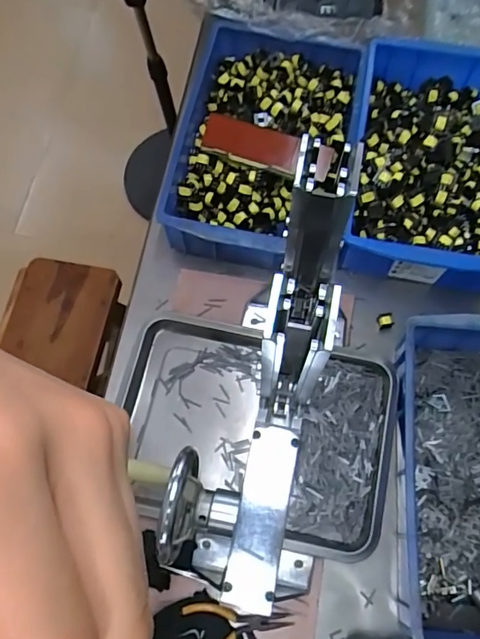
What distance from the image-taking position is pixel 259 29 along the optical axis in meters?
0.747

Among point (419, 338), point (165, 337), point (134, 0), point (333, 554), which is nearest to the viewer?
point (333, 554)

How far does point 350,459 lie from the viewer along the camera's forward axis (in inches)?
22.60

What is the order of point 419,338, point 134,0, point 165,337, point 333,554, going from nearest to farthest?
point 333,554, point 419,338, point 165,337, point 134,0

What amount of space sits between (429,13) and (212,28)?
1.163 ft

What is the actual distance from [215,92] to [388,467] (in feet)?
1.937

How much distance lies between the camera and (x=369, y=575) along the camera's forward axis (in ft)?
1.787

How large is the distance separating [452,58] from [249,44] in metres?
0.295

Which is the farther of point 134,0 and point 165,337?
point 134,0

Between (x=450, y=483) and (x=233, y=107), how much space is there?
0.590 m

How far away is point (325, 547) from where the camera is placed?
21.03 inches

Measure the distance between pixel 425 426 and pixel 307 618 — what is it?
25.8 cm

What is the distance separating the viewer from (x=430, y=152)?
602 millimetres

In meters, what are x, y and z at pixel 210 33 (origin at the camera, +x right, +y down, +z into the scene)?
(-0.043, -0.428, 0.760)

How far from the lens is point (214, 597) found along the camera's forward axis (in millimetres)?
527

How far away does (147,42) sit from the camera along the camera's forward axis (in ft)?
4.174

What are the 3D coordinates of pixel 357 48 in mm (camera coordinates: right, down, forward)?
(170, -389, 724)

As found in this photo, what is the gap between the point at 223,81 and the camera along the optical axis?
0.756 m

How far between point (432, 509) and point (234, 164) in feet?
1.679

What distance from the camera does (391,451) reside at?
579mm

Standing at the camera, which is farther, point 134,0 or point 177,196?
point 134,0

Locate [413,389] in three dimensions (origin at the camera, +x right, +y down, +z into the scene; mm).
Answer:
(208, 85, 565)

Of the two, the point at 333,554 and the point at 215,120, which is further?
the point at 215,120
